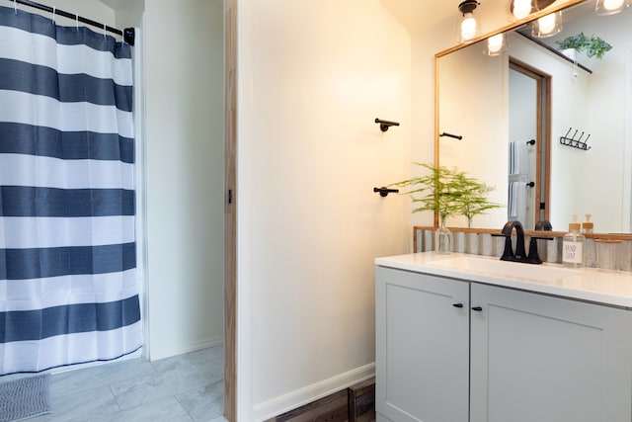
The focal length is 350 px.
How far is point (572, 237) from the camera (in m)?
1.36
